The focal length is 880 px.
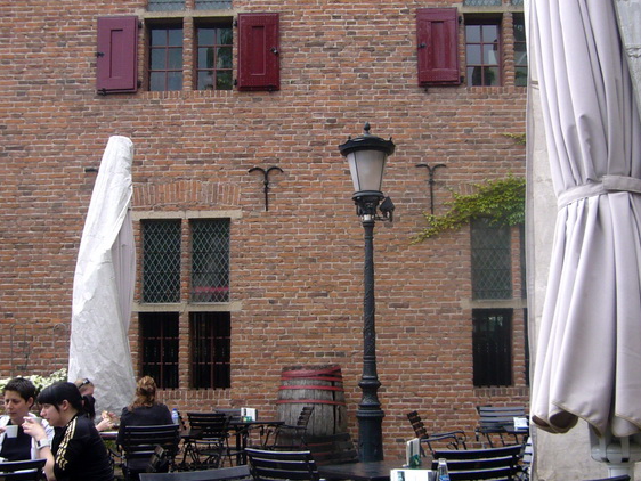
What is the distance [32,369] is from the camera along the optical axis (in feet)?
37.1

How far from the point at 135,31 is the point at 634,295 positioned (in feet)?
33.6

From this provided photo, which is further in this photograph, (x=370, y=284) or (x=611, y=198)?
(x=370, y=284)

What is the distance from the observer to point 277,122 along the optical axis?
1159 centimetres

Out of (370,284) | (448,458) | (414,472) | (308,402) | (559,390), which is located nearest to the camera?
(559,390)

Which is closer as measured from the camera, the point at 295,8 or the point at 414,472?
the point at 414,472

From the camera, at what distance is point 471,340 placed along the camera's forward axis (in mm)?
11073

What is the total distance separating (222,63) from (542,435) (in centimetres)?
946

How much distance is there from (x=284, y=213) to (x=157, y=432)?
164 inches

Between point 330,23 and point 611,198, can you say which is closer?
point 611,198

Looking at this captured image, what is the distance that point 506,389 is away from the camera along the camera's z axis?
35.9 feet

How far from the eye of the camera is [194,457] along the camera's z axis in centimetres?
1004

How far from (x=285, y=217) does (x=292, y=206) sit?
159mm

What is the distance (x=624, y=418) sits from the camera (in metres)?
2.62

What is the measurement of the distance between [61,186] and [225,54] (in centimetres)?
282

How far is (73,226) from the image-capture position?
1154 cm

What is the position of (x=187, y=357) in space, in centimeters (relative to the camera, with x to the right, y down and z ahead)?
(-173, 153, 1143)

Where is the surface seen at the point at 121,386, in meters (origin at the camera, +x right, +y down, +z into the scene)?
(-1.74, 1.29, 7.69)

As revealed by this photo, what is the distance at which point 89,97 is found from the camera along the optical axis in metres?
11.9

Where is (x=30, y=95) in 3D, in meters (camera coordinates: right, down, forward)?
(-3.85, -1.92, 11.94)

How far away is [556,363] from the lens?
2.76m

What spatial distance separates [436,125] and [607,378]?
899cm

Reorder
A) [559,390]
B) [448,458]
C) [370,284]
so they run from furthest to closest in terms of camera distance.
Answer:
[370,284], [448,458], [559,390]
